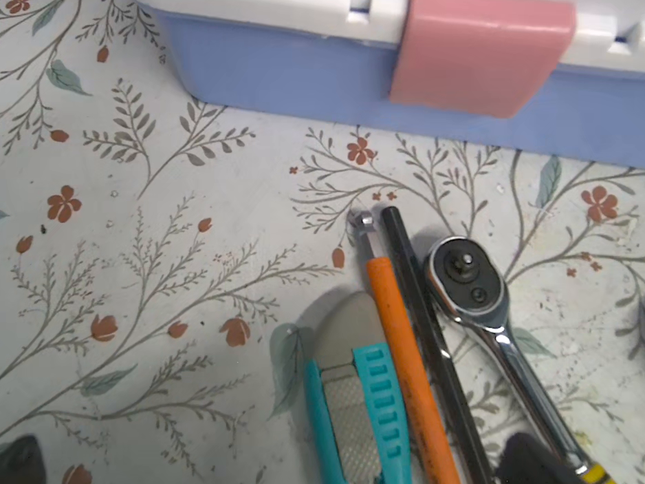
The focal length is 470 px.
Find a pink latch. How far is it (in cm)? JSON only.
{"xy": [483, 47], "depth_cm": 14.8}
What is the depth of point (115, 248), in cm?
20.9
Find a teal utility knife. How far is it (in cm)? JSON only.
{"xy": [355, 400], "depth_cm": 16.5}
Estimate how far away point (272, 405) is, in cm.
18.0
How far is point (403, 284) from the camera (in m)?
0.191
